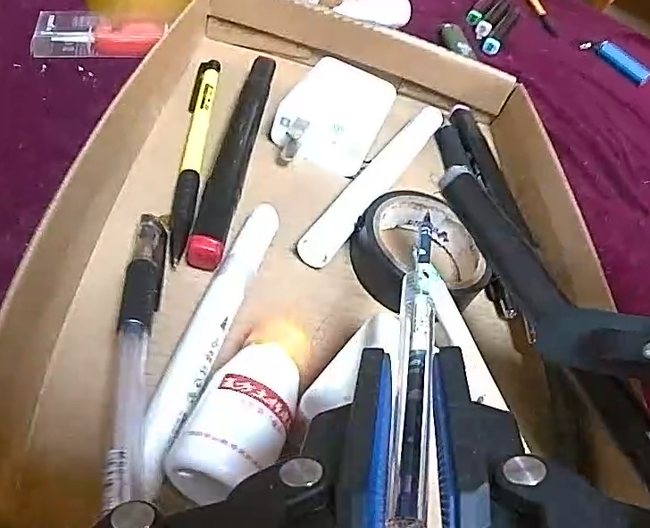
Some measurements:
(1) Which one is closer to the lens, the cardboard tray located at [56, 295] or the red-capped marker located at [231, 161], in this image?
Solution: the cardboard tray
(2) Which one is closer to the lens, the white bottle located at [239, 413] or the white charger located at [335, 118], in this image?
Solution: the white bottle
(3) Which one is closer to the lens, the gel pen located at [138, 331] or the white stick located at [370, 189], in this image?
Solution: the gel pen
(4) Which one is closer to the lens, the point at [278, 127] or the point at [122, 373], in this image?
Solution: the point at [122, 373]
